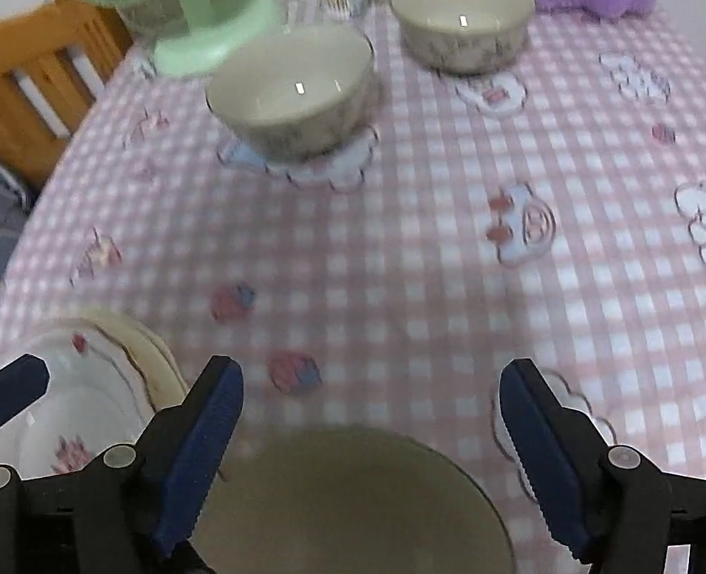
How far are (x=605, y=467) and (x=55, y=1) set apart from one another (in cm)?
78.8

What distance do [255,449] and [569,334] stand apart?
195mm

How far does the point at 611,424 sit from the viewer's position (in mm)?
217

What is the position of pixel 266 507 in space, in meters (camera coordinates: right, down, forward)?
(-0.035, 0.090, 0.169)

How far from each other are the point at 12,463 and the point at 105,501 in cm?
26.7

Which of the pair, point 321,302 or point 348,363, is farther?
point 321,302

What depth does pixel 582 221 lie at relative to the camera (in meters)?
0.279

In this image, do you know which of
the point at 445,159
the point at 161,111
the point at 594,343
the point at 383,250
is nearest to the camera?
the point at 594,343

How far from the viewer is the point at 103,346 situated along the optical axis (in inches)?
9.25

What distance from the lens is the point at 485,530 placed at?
14.5cm

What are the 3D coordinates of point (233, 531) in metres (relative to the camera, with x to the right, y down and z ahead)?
(-0.049, 0.101, 0.164)

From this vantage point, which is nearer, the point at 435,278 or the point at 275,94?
the point at 435,278

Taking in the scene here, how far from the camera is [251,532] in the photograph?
165 mm

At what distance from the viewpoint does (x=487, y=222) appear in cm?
29.3

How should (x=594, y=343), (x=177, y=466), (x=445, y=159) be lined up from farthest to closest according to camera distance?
(x=445, y=159) > (x=594, y=343) > (x=177, y=466)

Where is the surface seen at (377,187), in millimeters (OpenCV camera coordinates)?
(18, -71, 321)

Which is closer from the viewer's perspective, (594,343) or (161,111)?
(594,343)

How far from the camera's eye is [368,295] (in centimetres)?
28.2

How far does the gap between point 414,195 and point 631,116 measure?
0.212 m

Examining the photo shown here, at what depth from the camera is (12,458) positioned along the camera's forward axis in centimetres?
23.2

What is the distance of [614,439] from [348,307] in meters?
0.178

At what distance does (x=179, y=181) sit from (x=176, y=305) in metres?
0.122

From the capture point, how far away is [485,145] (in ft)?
1.067
